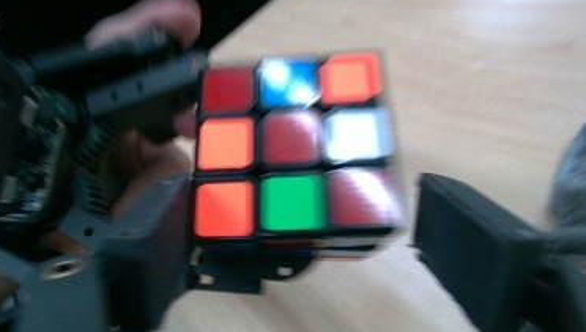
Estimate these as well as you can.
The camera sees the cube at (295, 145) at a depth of 11 centimeters.
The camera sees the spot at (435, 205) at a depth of 9 centimeters.
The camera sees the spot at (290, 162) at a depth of 11 centimeters.
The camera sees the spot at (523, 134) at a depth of 22 centimeters.
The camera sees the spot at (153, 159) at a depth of 17 centimeters.
